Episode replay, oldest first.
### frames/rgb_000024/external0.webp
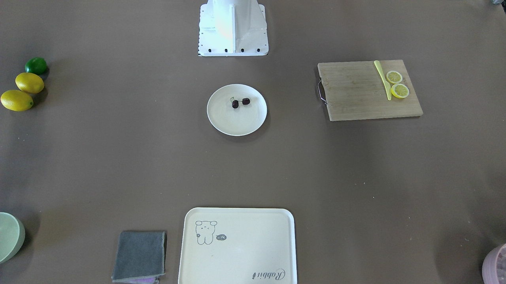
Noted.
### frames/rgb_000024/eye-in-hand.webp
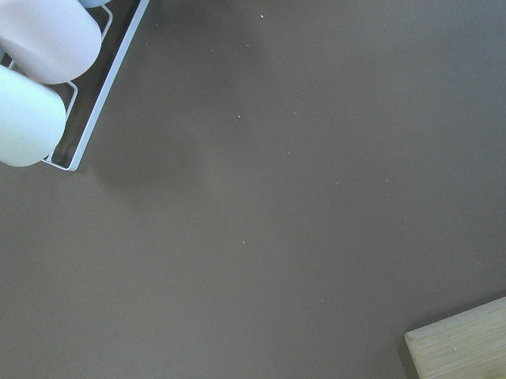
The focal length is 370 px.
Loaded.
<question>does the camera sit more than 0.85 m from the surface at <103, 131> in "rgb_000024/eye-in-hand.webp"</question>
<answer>no</answer>
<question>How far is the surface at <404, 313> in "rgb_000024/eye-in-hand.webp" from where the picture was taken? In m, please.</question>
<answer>0.383 m</answer>
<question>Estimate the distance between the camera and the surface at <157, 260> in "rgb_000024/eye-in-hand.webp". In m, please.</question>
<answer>0.396 m</answer>
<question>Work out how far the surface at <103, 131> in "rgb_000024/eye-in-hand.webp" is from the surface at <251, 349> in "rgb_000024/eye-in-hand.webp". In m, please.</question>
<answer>0.284 m</answer>
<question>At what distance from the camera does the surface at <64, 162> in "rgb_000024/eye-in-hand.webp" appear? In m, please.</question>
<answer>0.402 m</answer>
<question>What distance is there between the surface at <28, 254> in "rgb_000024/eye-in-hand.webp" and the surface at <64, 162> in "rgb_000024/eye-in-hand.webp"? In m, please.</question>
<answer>0.109 m</answer>
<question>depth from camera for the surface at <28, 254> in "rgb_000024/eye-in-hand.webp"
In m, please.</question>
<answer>0.402 m</answer>
